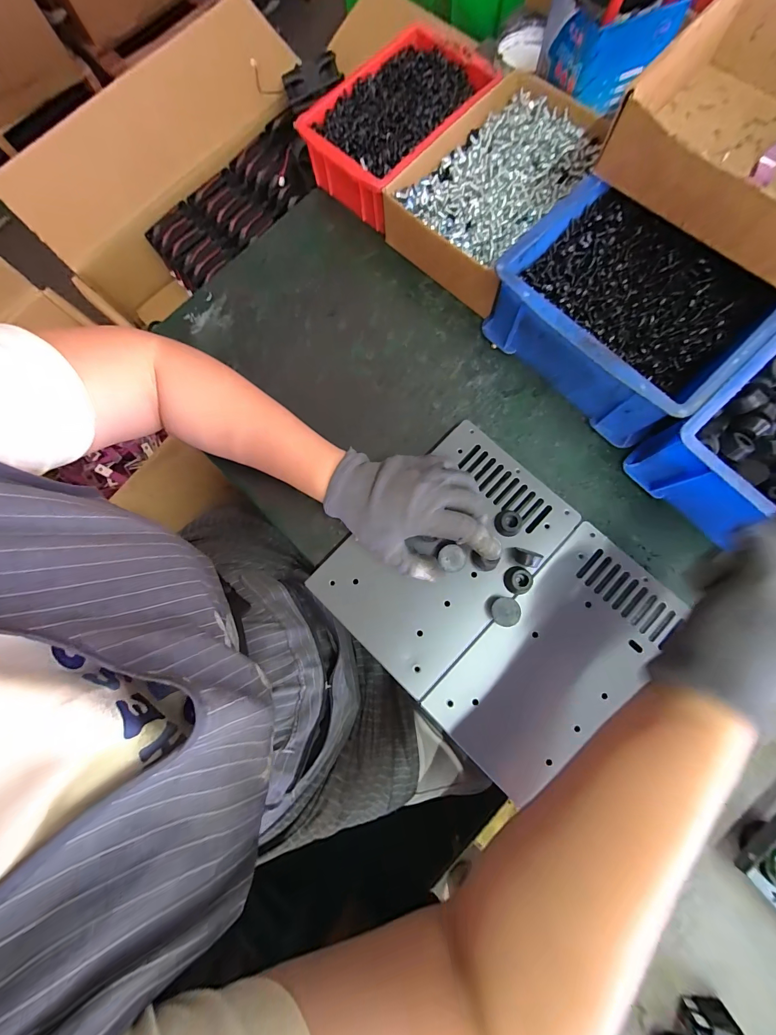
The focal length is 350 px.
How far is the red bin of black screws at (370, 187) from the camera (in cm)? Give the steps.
Endpoints: (447, 38), (329, 195)
True size ≈ 22.8 cm
Size in the image = √((447 − 329)² + (195 − 38)²) = 196 px
Depth = focal length × true size / size in the image = 350 × 22.8 / 196 = 40.7 cm
